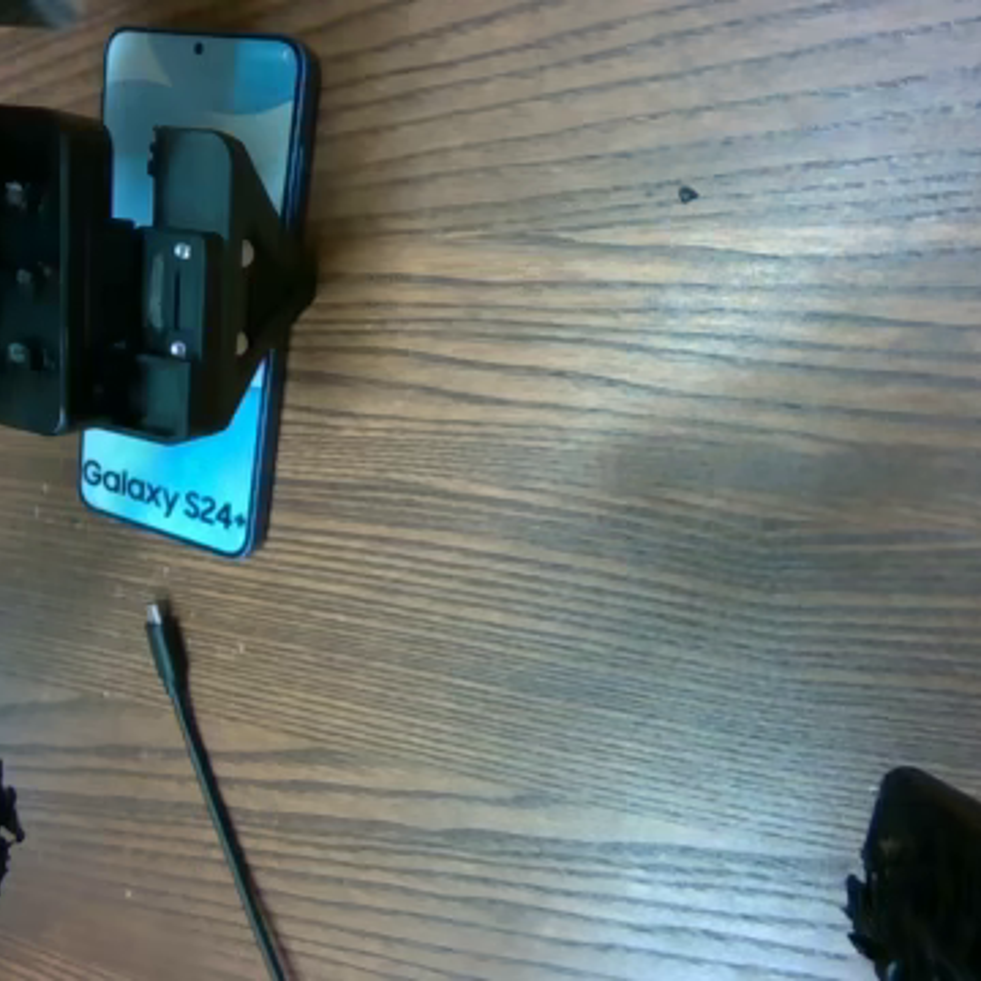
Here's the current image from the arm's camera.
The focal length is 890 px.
The lateral move that lines the hand up with the phone located at (230, 83) is six centimetres left.
Aligning the fingers with the phone located at (230, 83), as seen in the wrist camera, takes a vertical move of seven centimetres up.
